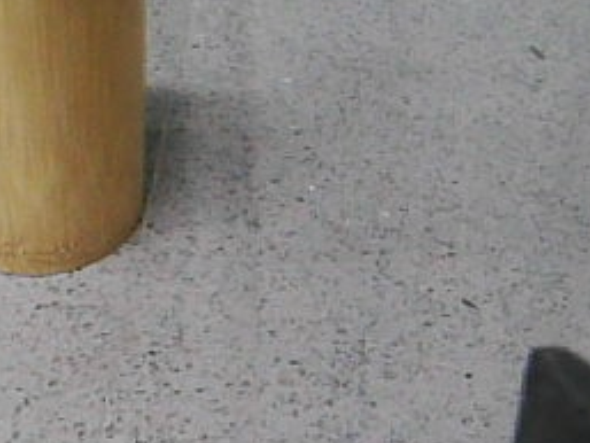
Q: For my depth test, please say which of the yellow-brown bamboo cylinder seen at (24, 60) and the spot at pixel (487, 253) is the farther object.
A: The spot at pixel (487, 253).
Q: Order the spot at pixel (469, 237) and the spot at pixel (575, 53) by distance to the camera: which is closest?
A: The spot at pixel (469, 237).
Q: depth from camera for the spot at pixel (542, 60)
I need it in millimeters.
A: Roughly 542 millimetres.
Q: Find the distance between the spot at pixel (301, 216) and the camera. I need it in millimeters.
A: Roughly 446 millimetres.
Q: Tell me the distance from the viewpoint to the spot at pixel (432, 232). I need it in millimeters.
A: Roughly 447 millimetres.
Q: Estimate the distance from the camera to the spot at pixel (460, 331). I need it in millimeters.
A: Roughly 410 millimetres.
